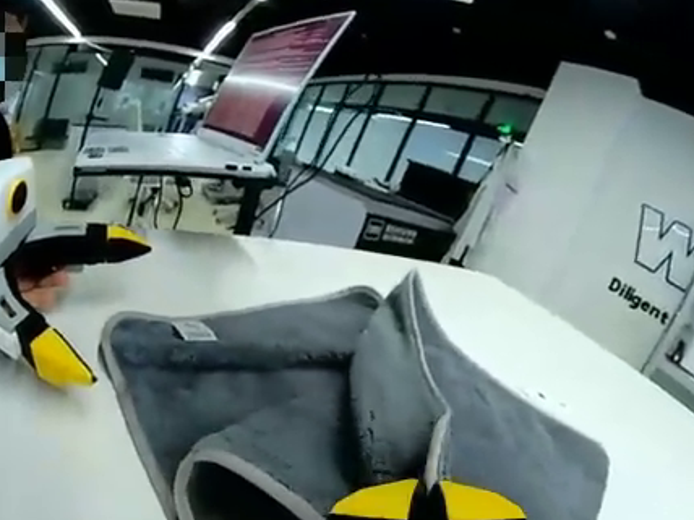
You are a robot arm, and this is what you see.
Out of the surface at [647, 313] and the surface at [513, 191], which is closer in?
surface at [647, 313]
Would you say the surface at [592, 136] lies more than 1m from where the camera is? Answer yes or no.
yes
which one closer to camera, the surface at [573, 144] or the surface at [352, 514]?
surface at [352, 514]
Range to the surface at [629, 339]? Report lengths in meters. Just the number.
1.81
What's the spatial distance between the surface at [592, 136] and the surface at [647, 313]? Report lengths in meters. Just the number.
1.43
